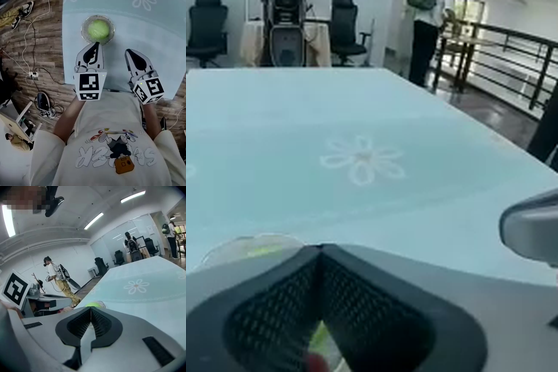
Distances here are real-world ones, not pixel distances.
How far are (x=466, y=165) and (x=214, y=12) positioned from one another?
341.5cm

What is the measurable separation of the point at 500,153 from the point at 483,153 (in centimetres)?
4.7

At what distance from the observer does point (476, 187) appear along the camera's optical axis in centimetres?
45.5

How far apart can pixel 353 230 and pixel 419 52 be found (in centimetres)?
334.1

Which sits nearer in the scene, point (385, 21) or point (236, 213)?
point (236, 213)

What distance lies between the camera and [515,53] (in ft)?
10.921

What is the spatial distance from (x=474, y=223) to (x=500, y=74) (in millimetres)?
4063

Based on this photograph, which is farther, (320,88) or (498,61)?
(498,61)

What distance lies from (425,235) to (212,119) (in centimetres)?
47.8

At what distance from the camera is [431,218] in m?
0.379

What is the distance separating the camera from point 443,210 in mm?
397

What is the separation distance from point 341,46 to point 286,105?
3055 millimetres

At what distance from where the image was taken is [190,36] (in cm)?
226.9

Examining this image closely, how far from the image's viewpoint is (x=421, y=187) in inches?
16.99

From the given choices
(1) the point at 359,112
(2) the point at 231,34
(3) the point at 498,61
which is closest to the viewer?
(1) the point at 359,112

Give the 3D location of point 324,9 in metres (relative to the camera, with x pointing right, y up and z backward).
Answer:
(-0.460, 1.920, -2.372)

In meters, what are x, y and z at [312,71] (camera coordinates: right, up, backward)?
(-0.211, 0.418, -0.863)

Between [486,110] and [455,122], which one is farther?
[486,110]

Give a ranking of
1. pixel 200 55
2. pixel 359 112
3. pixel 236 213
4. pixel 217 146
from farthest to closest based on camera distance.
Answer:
pixel 200 55
pixel 359 112
pixel 217 146
pixel 236 213

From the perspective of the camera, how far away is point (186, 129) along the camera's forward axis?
42.9 centimetres

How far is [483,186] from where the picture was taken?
1.513ft

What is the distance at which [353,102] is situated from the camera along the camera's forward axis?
0.670m

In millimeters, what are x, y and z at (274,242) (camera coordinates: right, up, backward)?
(-104, -65, -274)
